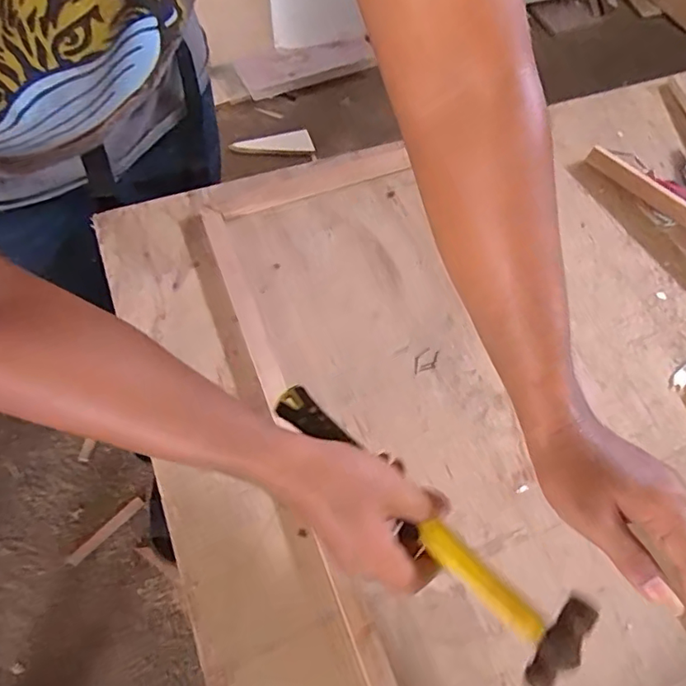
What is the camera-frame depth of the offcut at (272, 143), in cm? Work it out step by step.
Edges: (228, 146), (314, 146)
True size across the line of sight ≈ 26.8 cm
Size in pixels = 314 - 228 = 86 px
Focal length ≈ 540 px
Distance = focal length × true size / size in pixels = 540 × 26.8 / 86 = 168.3 cm
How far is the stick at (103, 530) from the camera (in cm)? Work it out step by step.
Edges: (68, 565), (142, 499)
True size across the line of sight ≈ 22.1 cm
Size in pixels = √((142 - 68)² + (565 - 499)²) = 99 px
Distance = focal length × true size / size in pixels = 540 × 22.1 / 99 = 120.5 cm
